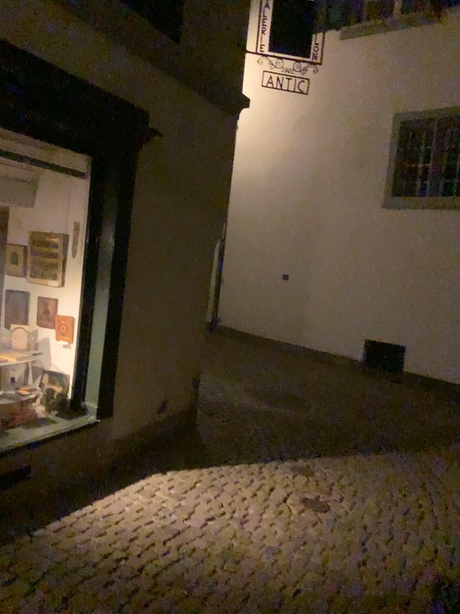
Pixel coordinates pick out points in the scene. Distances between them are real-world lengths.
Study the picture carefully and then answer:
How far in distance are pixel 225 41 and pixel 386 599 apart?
4.10m

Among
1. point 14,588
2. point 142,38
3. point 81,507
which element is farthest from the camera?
point 142,38

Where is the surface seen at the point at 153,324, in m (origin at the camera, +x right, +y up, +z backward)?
(-0.58, -0.13, -4.49)

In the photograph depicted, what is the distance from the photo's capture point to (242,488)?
13.5ft

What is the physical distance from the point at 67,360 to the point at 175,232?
4.32 ft

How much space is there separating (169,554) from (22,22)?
9.30 feet

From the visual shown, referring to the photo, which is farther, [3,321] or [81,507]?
[3,321]

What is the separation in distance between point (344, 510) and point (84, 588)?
1.93 m

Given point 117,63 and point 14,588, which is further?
point 117,63

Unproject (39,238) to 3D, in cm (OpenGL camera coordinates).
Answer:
(-132, 47, -407)

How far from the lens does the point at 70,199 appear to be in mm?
3960

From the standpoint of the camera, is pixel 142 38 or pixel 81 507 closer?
pixel 81 507

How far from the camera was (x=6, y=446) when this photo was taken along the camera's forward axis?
3.21 m

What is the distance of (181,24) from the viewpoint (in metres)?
4.22

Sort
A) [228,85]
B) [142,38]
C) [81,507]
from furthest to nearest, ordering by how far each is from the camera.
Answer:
[228,85] → [142,38] → [81,507]

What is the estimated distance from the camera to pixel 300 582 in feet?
9.99

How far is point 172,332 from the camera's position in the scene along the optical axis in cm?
473

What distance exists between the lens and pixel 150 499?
375cm

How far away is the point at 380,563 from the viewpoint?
3381 millimetres

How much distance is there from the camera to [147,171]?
164 inches

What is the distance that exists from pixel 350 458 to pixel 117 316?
238 centimetres

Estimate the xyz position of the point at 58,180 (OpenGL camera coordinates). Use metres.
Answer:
(-1.16, 0.86, -3.96)

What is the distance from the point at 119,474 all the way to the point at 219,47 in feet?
11.0
